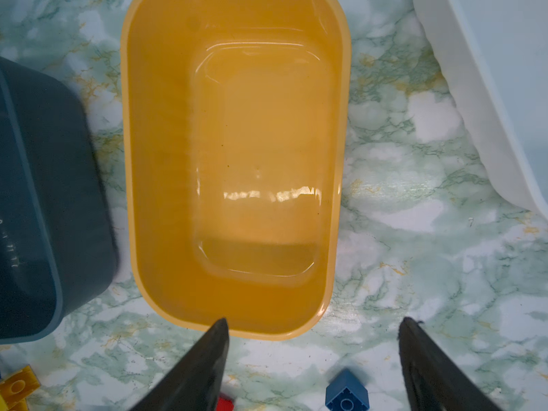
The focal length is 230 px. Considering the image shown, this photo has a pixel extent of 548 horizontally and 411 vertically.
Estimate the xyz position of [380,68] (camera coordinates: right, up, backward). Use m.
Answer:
(0.094, 0.114, -0.188)

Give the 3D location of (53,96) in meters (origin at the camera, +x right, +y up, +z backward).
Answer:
(-0.196, 0.093, -0.243)

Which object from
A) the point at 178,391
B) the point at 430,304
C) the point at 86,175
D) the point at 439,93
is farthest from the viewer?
the point at 86,175

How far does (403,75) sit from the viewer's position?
7.23 inches

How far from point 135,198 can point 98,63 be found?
0.512 feet

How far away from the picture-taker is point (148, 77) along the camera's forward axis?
0.650 ft

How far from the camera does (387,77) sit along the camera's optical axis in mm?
187

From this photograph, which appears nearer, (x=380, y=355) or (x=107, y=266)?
(x=380, y=355)

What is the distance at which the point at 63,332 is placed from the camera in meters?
0.33

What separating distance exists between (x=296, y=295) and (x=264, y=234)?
64 mm

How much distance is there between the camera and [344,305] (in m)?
0.23

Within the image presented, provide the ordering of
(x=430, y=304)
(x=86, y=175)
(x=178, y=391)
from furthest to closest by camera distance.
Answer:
1. (x=86, y=175)
2. (x=430, y=304)
3. (x=178, y=391)

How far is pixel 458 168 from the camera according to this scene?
18.2 cm

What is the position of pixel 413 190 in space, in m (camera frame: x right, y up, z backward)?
(0.129, 0.013, -0.194)

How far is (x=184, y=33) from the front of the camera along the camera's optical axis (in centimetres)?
20.4

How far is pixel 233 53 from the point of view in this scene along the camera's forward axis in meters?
0.22

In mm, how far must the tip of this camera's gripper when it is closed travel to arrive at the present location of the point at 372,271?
147

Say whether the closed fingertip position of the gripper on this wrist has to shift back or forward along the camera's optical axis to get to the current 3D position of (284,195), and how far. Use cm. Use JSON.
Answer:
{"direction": "forward", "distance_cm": 13.1}

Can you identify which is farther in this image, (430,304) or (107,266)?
(107,266)

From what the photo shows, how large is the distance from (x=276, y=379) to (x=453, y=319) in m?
0.20

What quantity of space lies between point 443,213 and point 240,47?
0.23 m

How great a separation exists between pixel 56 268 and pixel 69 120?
12.9 cm

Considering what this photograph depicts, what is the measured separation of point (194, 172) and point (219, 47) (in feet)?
0.37

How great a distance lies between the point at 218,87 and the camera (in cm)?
22.8

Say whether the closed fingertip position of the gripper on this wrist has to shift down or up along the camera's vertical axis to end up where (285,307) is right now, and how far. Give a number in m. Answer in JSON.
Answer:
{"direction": "down", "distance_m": 0.037}

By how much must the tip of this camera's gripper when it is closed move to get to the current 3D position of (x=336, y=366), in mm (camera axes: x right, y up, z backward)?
(54, -115, -150)
